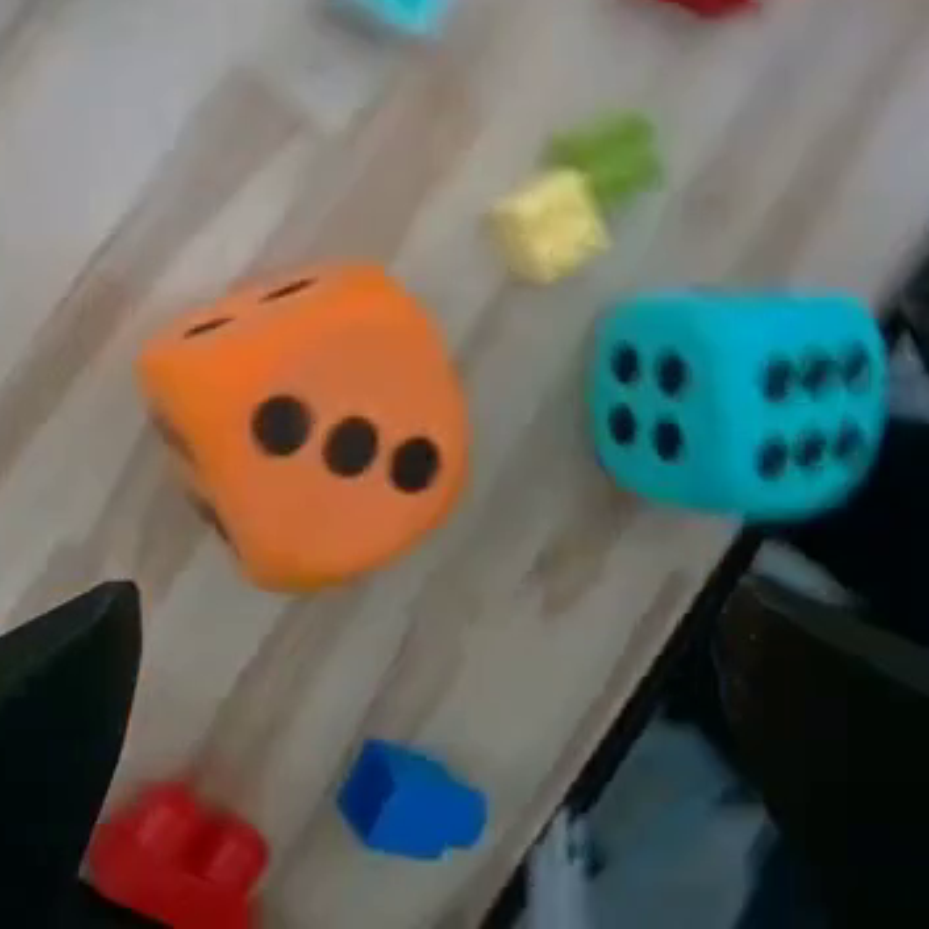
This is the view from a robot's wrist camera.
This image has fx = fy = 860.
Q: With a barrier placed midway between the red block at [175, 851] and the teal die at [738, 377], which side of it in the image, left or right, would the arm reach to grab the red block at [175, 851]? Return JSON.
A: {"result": "left"}
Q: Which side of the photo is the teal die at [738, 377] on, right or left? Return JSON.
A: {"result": "right"}
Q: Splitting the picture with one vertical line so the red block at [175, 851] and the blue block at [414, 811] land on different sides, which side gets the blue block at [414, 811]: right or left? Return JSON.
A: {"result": "right"}
